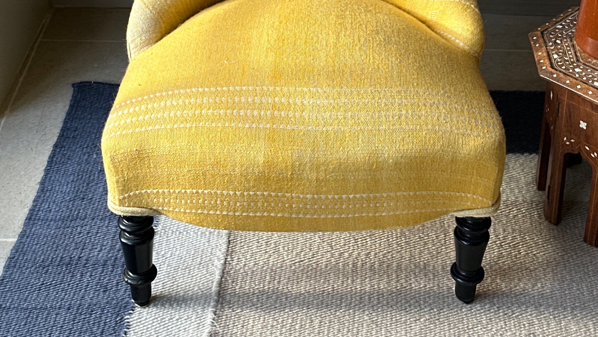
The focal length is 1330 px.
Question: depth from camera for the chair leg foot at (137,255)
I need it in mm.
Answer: Maybe 1922 millimeters.

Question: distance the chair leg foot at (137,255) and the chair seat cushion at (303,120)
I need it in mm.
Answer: I get 336 millimeters.

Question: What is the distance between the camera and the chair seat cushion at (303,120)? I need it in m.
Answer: That's 1.813 meters.

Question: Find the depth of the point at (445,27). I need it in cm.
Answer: 200.2 centimeters from the camera.

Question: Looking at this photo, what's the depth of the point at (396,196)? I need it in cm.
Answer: The camera is 182.8 centimeters from the point at (396,196).

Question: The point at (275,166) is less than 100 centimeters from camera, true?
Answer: no

